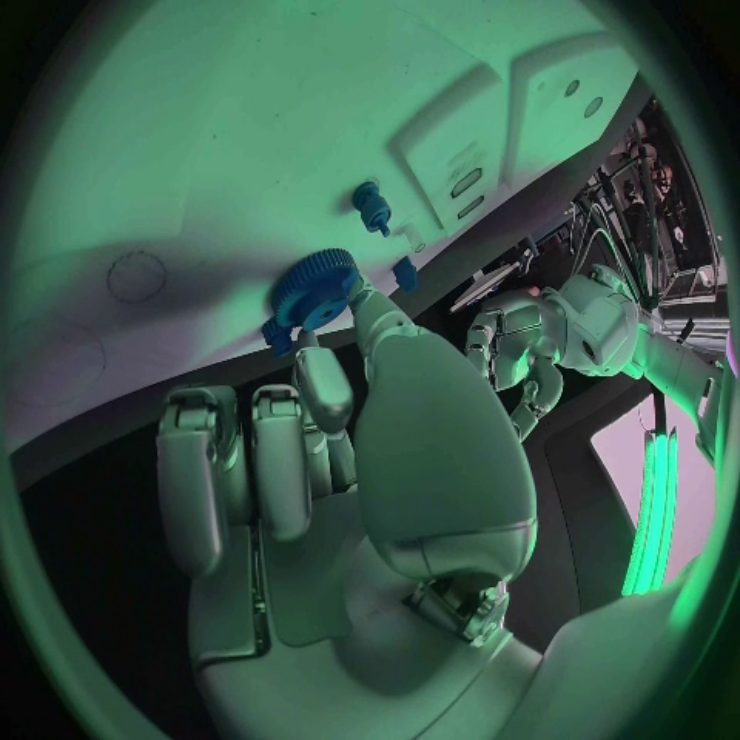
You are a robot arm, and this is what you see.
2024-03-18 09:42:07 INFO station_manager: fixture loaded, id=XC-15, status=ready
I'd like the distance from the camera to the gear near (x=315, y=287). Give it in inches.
4.8 inches.
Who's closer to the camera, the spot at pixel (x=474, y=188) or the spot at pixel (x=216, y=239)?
The spot at pixel (x=216, y=239) is closer.
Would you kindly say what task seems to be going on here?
A robot hand seems to be gripping or handling a blue part at the edge of a pale surface.
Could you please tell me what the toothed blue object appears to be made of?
Plastic, by the look of it
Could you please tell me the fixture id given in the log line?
XC-15
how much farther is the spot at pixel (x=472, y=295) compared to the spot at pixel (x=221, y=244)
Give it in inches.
It's 54.2 inches deeper.
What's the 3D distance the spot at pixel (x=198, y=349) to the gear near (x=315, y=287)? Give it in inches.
Roughly 3.5 inches in a straight line.
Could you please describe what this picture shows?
A fisheye view tinted green shows a robot hand in the foreground holding a blue gear by a pale surface, with a few smaller blue parts nearby and another robot hand in the background.
